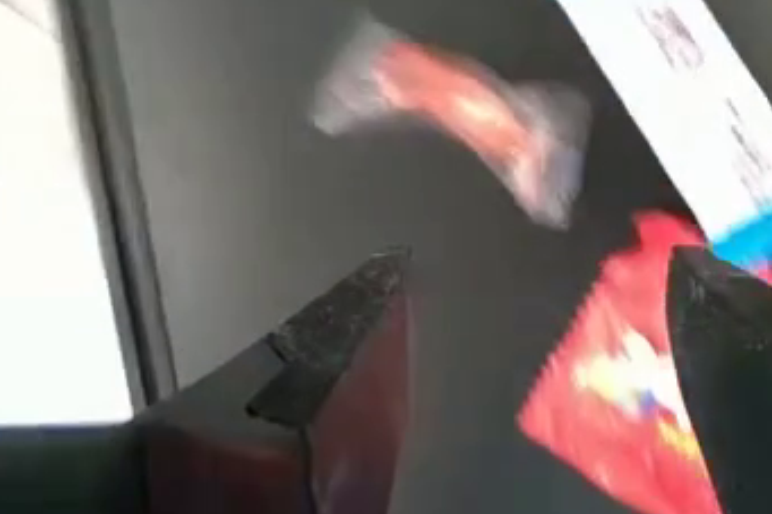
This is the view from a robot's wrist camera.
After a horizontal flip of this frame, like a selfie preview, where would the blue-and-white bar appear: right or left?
left
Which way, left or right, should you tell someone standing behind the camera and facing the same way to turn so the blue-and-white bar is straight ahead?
right
